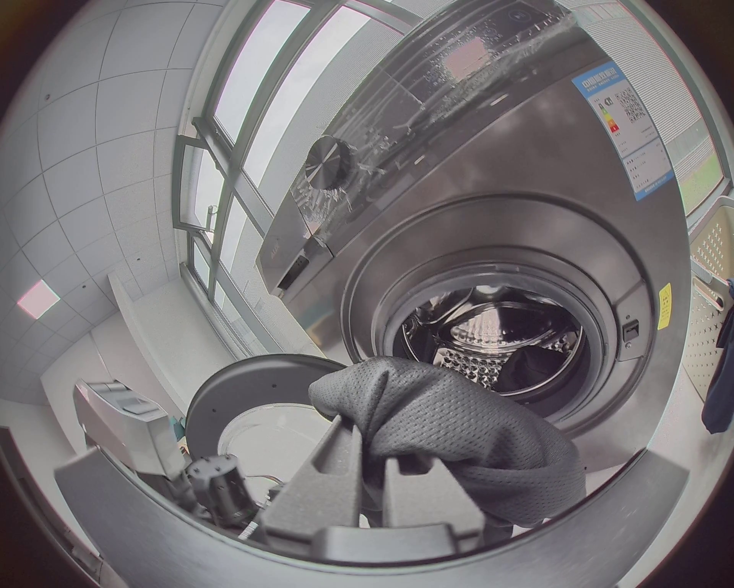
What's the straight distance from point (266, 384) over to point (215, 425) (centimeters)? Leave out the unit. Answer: 13.9
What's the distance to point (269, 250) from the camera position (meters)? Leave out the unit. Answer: 0.330
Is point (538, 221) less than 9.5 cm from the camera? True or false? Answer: False.
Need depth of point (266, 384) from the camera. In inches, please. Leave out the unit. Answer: 11.4
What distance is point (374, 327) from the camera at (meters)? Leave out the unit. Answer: 0.300
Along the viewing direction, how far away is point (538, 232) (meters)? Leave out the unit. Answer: 0.136
